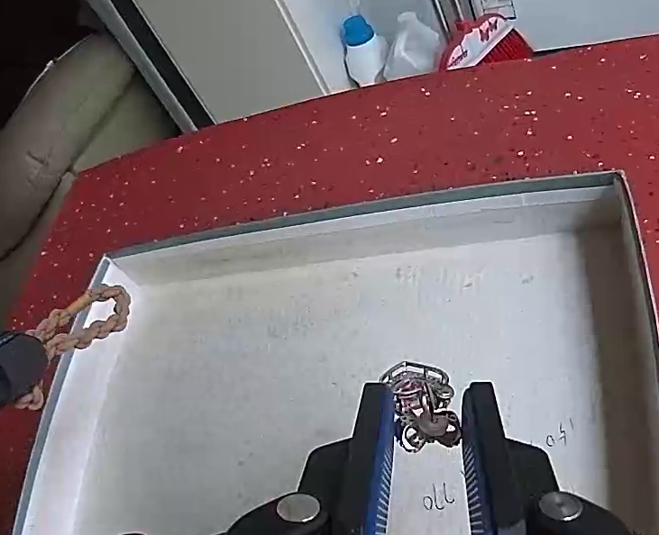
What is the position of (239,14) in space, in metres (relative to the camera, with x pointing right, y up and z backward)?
(-0.168, 0.430, -0.879)

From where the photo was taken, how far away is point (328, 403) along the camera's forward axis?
9.34 inches

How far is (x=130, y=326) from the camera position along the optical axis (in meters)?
0.328

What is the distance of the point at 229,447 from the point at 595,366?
0.537 feet

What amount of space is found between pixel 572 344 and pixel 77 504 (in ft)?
0.875

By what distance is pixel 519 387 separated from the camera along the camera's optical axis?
203mm

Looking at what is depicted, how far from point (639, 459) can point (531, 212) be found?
0.378 feet

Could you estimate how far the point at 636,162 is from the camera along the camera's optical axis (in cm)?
24.2

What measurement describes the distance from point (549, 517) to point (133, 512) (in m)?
0.239

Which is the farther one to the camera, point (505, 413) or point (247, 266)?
point (247, 266)

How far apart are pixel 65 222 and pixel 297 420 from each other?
0.332 meters

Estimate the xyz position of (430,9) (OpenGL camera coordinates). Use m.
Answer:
(0.199, 0.550, -1.077)

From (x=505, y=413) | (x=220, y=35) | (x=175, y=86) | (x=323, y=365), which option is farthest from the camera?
(x=175, y=86)

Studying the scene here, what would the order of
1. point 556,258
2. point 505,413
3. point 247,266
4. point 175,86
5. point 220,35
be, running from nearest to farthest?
1. point 505,413
2. point 556,258
3. point 247,266
4. point 220,35
5. point 175,86

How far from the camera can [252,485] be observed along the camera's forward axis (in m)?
0.229

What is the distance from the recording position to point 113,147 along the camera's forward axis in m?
0.998

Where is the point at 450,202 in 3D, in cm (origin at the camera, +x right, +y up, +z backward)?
(5.2, 2.9, -23.6)

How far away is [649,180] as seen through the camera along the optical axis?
233mm

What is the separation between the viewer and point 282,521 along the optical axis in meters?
0.074

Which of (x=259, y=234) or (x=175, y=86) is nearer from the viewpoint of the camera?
(x=259, y=234)

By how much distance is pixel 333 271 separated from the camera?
0.918ft

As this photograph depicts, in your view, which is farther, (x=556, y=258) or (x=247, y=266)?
(x=247, y=266)

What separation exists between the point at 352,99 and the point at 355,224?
0.481 feet
